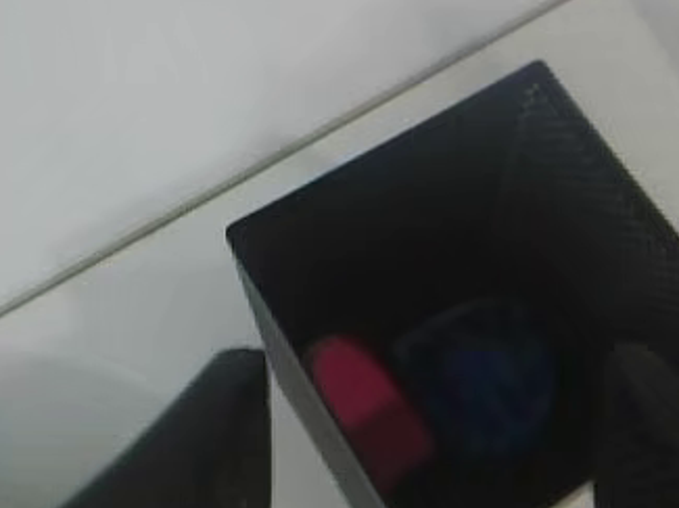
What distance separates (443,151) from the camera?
19.1 centimetres

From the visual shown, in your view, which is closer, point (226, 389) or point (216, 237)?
point (226, 389)

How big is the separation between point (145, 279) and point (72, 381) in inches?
1.28

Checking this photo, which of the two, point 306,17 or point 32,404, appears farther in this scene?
point 306,17

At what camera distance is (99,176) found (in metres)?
0.305

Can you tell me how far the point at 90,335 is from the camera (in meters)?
0.289

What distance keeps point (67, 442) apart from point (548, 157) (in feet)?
0.498

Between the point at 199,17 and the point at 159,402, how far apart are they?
12.1cm

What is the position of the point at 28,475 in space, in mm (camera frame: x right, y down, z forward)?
(-78, 55, 276)

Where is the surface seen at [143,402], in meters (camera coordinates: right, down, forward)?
(-0.051, 0.038, 0.282)

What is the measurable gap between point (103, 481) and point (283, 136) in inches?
8.77

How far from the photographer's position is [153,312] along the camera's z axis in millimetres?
290

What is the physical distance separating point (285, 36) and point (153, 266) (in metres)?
0.083

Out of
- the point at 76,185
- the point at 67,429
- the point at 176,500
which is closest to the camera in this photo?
the point at 176,500

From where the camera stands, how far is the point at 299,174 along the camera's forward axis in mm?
303

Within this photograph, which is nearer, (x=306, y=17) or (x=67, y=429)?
(x=67, y=429)

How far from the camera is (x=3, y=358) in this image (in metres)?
0.287

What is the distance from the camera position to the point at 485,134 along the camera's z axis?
19.3 centimetres

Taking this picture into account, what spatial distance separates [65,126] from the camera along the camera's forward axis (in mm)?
311

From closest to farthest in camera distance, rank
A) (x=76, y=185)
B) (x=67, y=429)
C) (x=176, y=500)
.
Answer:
1. (x=176, y=500)
2. (x=67, y=429)
3. (x=76, y=185)

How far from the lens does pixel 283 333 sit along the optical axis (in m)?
0.179

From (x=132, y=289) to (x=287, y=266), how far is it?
0.119m

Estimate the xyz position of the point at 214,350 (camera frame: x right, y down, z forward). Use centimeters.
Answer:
(-3.4, 2.6, 28.6)
